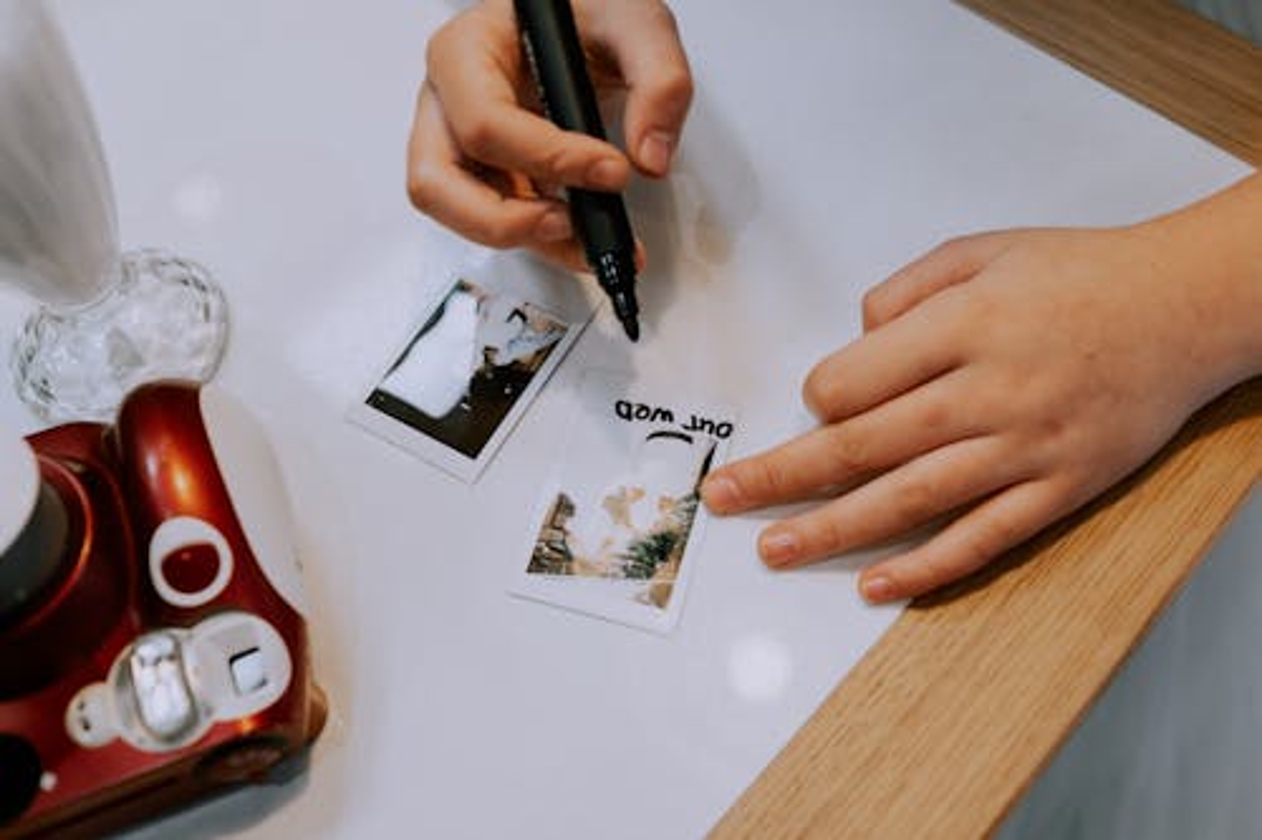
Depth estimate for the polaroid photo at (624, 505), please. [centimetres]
Maybe 55.1 cm.

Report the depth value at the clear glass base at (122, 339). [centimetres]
It's roughly 58.5 cm from the lens.

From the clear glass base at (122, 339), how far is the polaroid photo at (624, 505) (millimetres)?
~180 mm

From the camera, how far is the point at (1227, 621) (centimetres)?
Close to 73.3 cm.

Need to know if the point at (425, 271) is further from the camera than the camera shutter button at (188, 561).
yes

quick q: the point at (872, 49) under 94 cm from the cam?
yes

